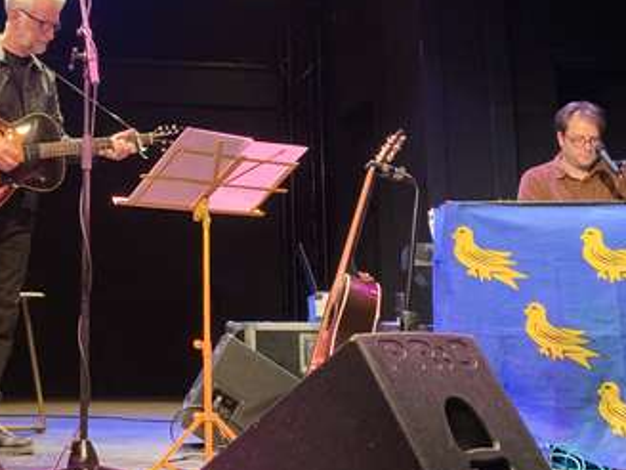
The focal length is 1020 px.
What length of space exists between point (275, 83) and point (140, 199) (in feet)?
20.8

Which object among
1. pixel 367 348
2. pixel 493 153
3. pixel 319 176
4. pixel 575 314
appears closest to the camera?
pixel 367 348

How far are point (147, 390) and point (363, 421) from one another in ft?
21.8

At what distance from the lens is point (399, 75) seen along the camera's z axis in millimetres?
7380

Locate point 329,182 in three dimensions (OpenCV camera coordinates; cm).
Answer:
(13, -46, 891)

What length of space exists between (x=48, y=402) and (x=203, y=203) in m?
5.01

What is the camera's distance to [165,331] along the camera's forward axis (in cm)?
903

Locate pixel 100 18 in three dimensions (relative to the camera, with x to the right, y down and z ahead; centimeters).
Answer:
(-193, -197, 900)

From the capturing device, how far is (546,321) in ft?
14.5

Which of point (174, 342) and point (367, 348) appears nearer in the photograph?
point (367, 348)

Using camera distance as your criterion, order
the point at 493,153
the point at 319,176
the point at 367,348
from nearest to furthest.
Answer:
the point at 367,348
the point at 493,153
the point at 319,176

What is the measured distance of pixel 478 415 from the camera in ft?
8.71

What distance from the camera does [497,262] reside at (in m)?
4.48

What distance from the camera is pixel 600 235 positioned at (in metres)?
4.46

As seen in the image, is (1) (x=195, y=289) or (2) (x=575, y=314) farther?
(1) (x=195, y=289)

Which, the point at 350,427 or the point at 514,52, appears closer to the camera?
the point at 350,427

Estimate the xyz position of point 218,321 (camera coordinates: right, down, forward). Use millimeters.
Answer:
(-860, 777, 9283)

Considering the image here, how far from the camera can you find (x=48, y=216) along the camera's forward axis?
863 cm

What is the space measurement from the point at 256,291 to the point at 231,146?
6179 millimetres

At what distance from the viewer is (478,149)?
22.7 feet

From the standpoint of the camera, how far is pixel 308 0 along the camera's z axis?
912 centimetres

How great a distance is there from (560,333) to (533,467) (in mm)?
1816

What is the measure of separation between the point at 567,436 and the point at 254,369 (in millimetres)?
1286
